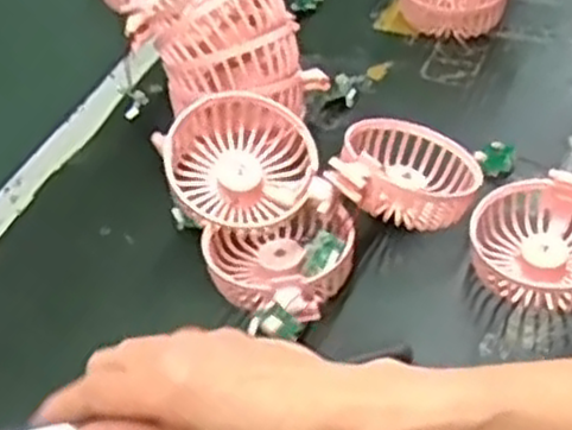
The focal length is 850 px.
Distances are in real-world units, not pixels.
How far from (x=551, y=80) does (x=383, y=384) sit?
0.378 m

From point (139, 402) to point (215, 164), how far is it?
212 millimetres

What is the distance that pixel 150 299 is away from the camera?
0.537 meters

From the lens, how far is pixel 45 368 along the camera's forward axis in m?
0.505

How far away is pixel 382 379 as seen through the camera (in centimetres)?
36.1

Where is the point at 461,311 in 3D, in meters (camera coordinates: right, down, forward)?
(0.108, 0.059, 0.516)

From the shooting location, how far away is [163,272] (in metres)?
0.550

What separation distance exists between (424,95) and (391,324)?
21.2 centimetres

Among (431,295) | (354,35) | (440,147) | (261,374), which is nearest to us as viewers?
(261,374)

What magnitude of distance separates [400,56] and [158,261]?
0.275 metres

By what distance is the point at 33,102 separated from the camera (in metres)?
1.519

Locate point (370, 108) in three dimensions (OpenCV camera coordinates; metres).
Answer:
(0.064, -0.079, 0.641)

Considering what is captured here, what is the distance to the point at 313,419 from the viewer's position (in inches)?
13.60

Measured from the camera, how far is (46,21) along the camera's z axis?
1.557m

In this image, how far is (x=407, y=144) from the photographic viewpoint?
0.583 m

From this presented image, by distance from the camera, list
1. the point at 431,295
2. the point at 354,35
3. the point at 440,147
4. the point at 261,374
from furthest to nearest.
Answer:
the point at 354,35 > the point at 440,147 > the point at 431,295 > the point at 261,374

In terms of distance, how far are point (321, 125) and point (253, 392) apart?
32.5cm

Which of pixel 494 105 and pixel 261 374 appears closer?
pixel 261 374

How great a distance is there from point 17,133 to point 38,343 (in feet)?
3.408

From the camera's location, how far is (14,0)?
1.498 metres

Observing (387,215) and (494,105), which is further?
(494,105)

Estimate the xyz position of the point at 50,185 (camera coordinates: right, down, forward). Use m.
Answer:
(-0.161, -0.019, 0.601)

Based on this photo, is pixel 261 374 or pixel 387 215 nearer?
pixel 261 374
